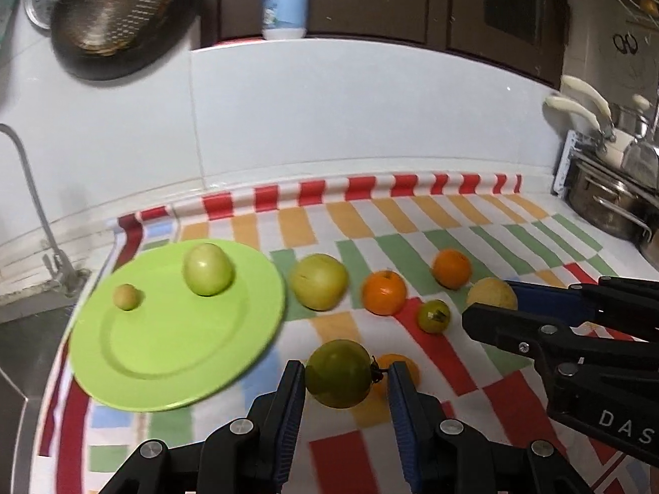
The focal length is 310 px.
1. In the picture, is the orange at pixel x=450, y=268 further left or further right than the green apple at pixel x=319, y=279?
right
2. Camera directions only: what left/right, up/down and forward/back move takes the green apple at pixel x=319, y=279 to the green plate at pixel x=163, y=354? Report lengths in mm.
left by 132 millimetres, down by 63 millimetres, back by 28 millimetres
3. is the green apple more than 30 millimetres across
True or false?
true
4. On screen, must the green plate at pixel x=163, y=354 move down or up to reach the orange at pixel x=450, y=268?
up
